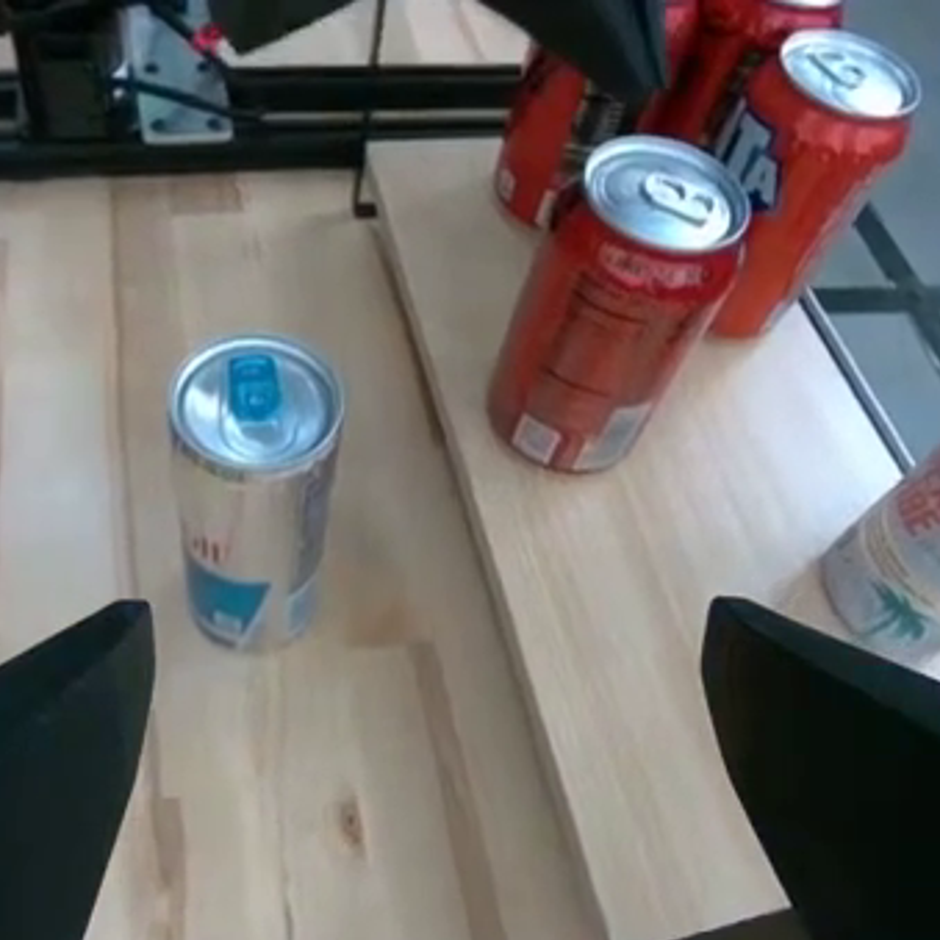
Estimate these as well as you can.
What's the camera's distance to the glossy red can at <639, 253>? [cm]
27.6 centimeters.
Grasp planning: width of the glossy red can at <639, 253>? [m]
0.059 meters.
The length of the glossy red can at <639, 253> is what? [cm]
12.8 centimeters.
